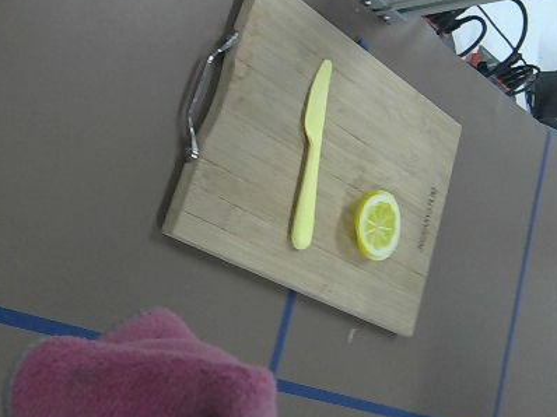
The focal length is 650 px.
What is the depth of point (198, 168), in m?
0.511
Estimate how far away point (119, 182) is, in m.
0.488
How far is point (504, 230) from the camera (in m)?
0.801
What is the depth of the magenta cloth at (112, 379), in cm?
17.1
